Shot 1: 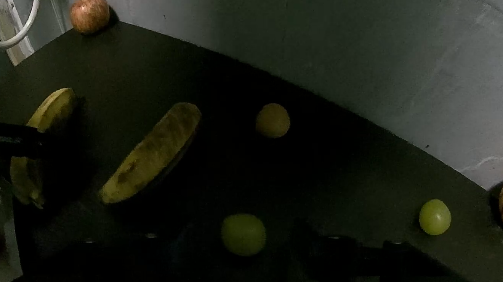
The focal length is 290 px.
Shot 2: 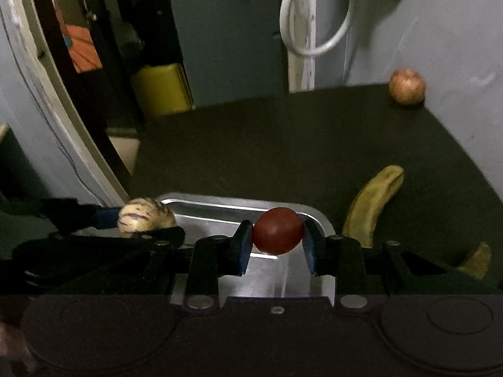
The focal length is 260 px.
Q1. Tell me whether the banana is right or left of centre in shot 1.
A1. left

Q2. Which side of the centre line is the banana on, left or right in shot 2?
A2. right

